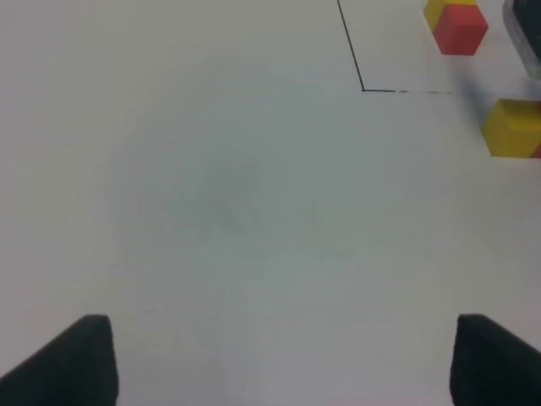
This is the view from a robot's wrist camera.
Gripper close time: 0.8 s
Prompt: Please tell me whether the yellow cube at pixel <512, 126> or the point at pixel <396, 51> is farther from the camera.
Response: the point at pixel <396, 51>

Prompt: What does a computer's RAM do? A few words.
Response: Holds data in active use

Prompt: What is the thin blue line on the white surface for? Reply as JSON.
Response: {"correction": "The thin line is black, not blue", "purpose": "unclear from the photo"}

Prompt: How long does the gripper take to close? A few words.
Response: 0.8 s

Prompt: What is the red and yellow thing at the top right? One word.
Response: Blocks

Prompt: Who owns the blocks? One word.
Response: Unknown

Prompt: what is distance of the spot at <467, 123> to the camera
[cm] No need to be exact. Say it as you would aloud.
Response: fifty-three centimetres

